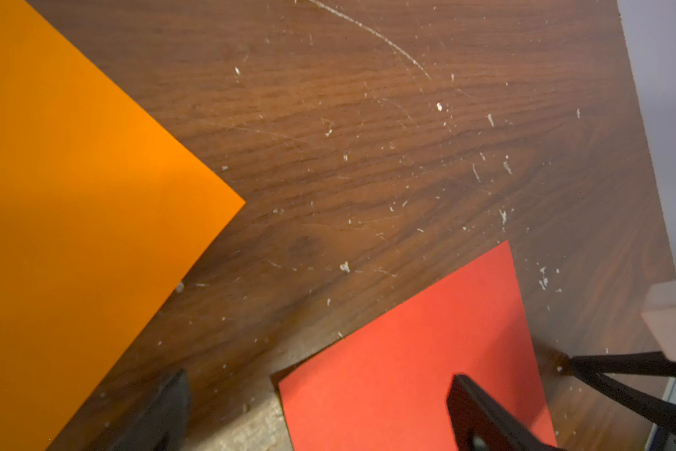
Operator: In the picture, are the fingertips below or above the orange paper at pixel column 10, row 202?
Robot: below
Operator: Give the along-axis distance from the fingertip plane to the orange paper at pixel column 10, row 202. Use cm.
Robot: 1.5
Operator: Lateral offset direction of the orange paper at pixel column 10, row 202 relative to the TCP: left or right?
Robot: left
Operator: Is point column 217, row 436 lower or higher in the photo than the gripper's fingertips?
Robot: lower
